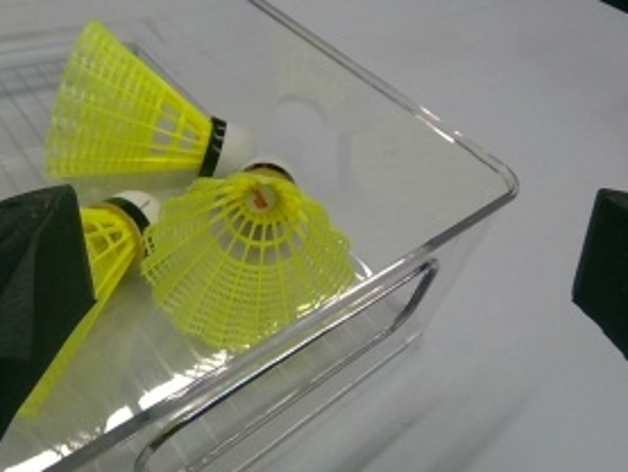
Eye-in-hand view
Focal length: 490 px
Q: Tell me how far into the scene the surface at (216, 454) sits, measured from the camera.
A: 14.3 centimetres
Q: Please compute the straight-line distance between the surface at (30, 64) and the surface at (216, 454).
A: 24.0 centimetres
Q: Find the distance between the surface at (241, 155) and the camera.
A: 20.8 centimetres
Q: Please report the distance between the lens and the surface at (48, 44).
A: 28.5 centimetres
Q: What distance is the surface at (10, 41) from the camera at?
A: 27.7 centimetres
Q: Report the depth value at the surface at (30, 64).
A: 26.8 centimetres
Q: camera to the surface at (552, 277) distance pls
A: 23.1 centimetres
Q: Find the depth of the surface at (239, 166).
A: 20.6 centimetres
